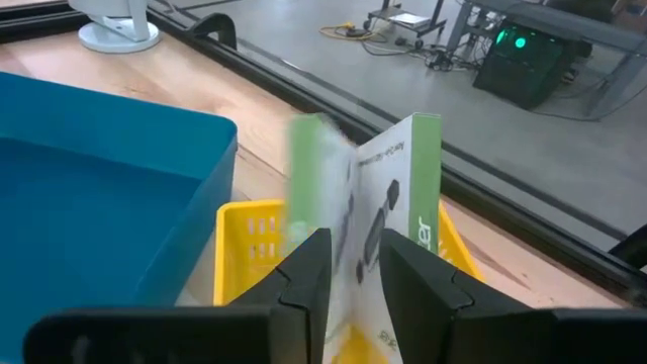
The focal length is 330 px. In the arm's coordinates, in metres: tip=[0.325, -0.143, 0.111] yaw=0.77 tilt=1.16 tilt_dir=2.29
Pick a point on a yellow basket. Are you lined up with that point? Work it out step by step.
Yellow basket: pixel (250, 221)
Spot straight below the gripper: below the image
Gap right in the image: about -0.049 m
Gap up in the image: about 0.074 m
Image right, in the arm's axes = (cos(yaw), sin(yaw)) = (cos(0.77), sin(0.77)) = (0.718, 0.696)
Image up, in the arm's axes = (-sin(yaw), cos(yaw)) = (-0.696, 0.718)
Move = gap right * image right + gap up * image up = -0.049 * (0.718, 0.696) + 0.074 * (-0.696, 0.718) = (-0.087, 0.019) m
Goal = tip + move = (0.325, -0.143) + (-0.087, 0.019) = (0.238, -0.124) m
Length of the move = sqrt((-0.087)^2 + 0.019^2) = 0.089 m
Lined up (within 0.02 m)? 0.089 >= 0.02, so no
